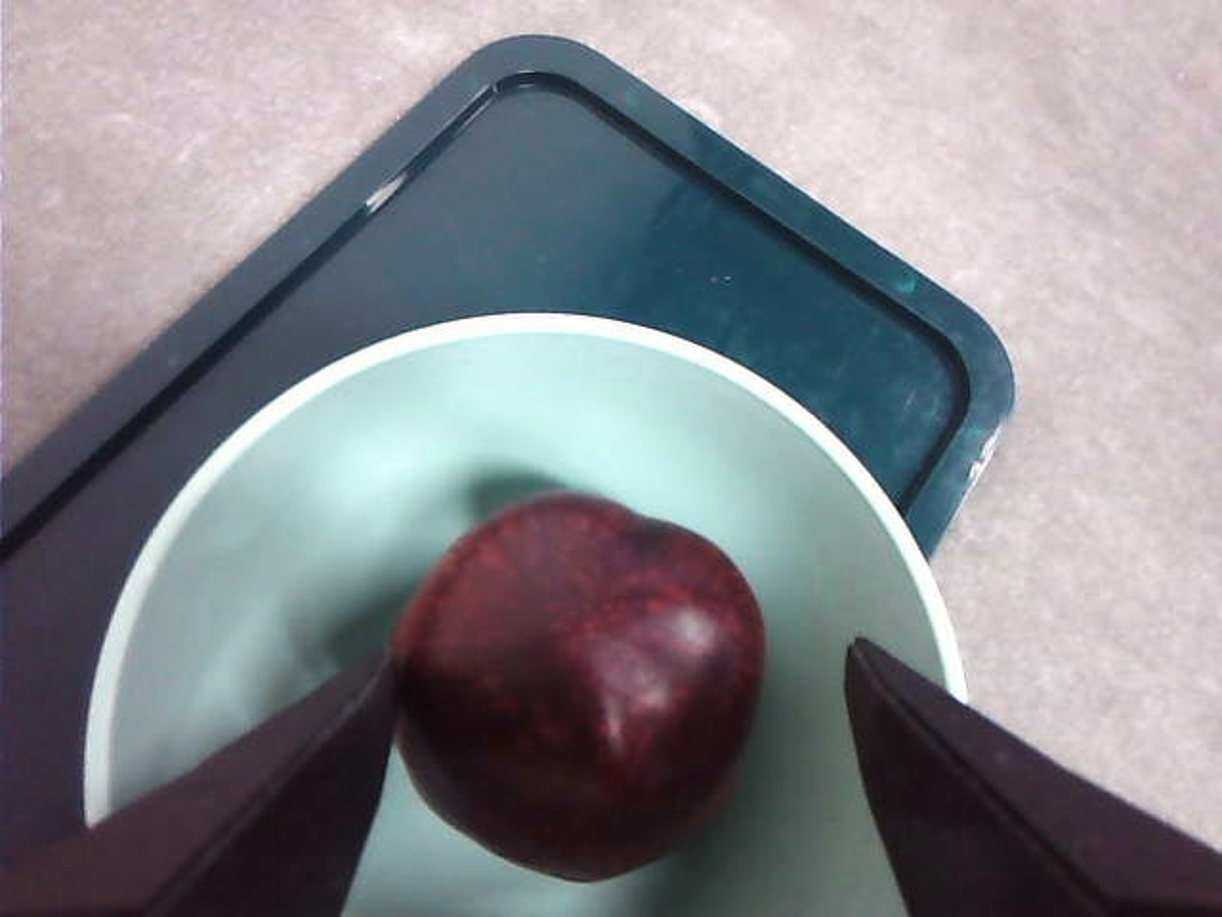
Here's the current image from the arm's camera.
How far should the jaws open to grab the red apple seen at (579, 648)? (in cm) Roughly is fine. 5 centimeters.
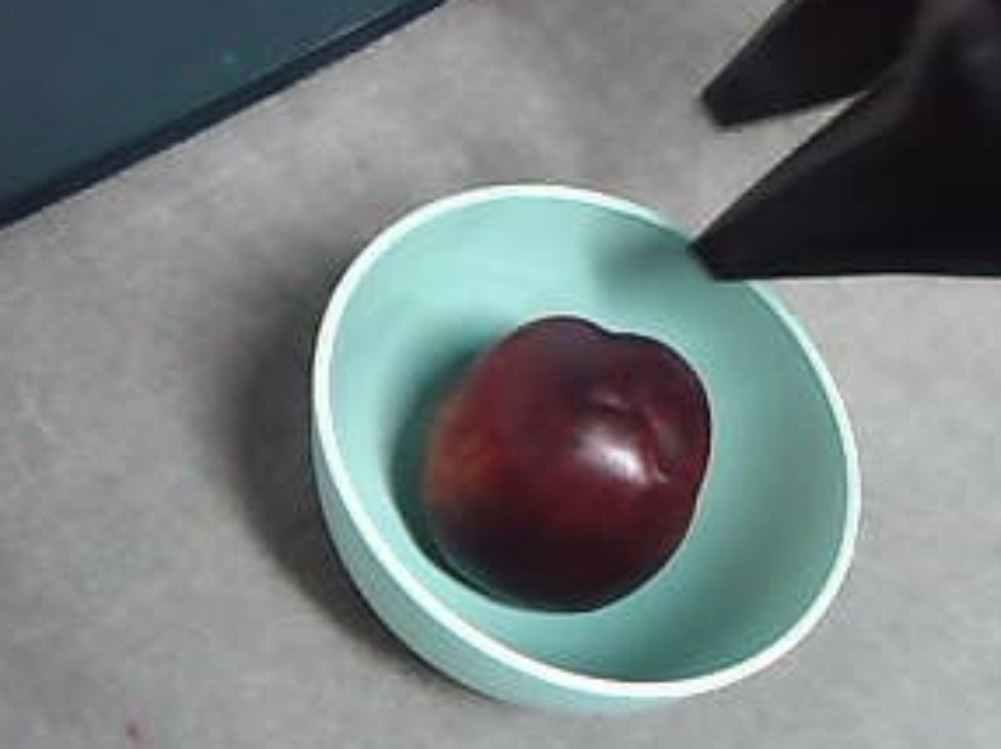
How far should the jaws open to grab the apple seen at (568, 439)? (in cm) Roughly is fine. 6 centimeters.
